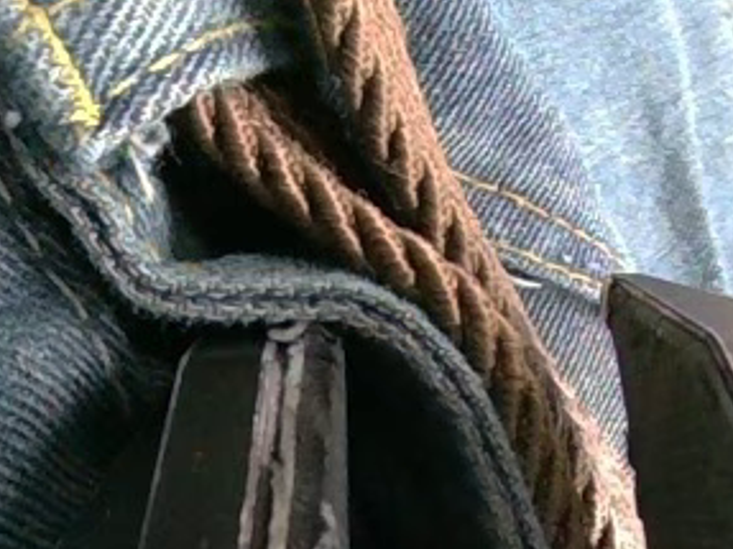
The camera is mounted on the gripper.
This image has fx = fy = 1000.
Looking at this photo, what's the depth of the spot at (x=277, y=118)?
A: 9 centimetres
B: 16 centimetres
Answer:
A
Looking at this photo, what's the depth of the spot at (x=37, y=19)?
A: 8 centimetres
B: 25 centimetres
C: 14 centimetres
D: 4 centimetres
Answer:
A
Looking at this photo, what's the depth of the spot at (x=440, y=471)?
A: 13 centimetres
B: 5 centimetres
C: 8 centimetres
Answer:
C
